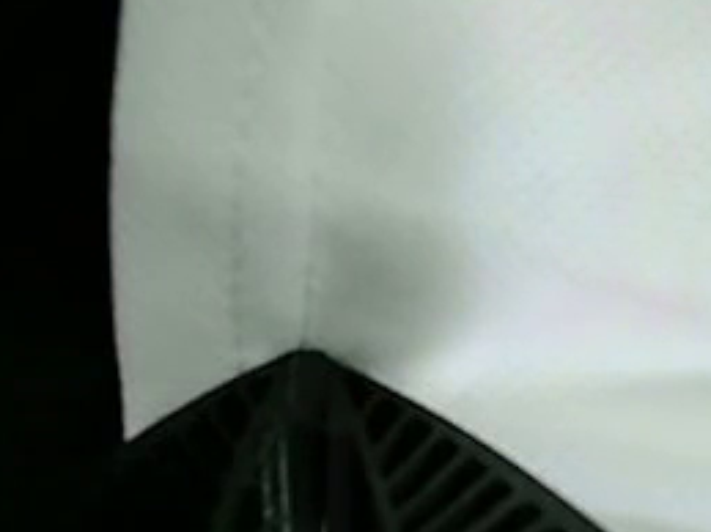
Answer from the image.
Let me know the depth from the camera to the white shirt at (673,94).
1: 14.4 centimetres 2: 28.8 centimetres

1

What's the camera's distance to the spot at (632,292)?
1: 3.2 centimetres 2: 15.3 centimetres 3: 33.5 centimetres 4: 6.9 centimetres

2

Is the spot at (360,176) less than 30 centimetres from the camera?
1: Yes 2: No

1

